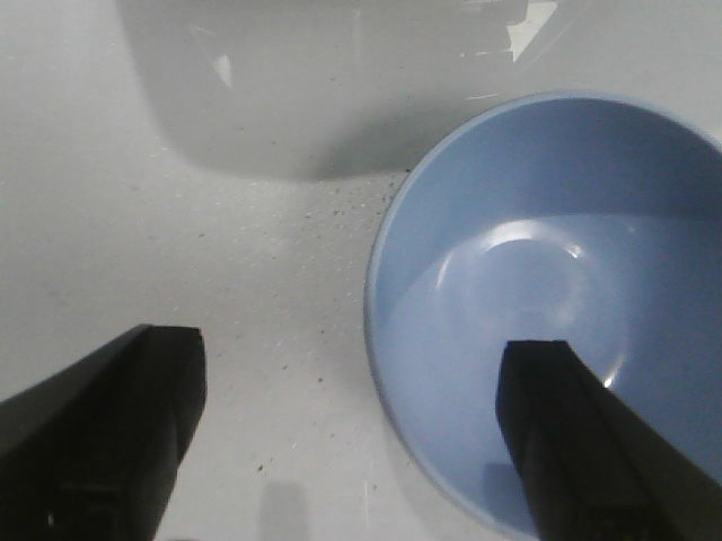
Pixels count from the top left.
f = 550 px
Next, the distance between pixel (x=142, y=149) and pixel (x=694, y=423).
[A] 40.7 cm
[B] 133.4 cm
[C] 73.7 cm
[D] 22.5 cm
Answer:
D
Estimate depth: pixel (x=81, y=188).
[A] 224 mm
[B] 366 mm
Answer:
A
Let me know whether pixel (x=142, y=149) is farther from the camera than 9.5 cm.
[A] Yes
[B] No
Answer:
A
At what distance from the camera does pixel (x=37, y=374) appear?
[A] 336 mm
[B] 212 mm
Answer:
B
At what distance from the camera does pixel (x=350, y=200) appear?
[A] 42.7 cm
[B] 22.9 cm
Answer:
B
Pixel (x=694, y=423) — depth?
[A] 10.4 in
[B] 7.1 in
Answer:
B
